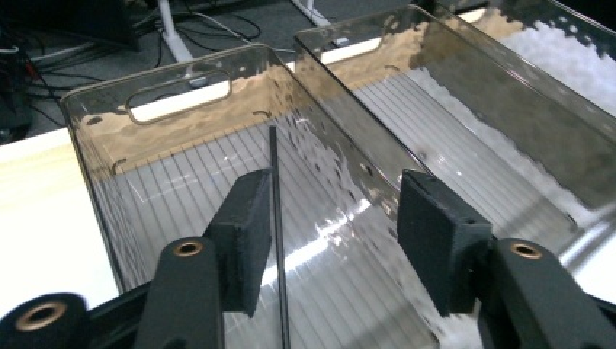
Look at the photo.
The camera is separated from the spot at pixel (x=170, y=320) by 5.1 centimeters.
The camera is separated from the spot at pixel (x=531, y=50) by 41.5 centimeters.
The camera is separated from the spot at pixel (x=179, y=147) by 28.5 centimeters.
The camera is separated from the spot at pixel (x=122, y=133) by 25.4 centimeters.
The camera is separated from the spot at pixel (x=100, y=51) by 142.0 centimeters.
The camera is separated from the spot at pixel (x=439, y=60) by 35.4 centimeters.
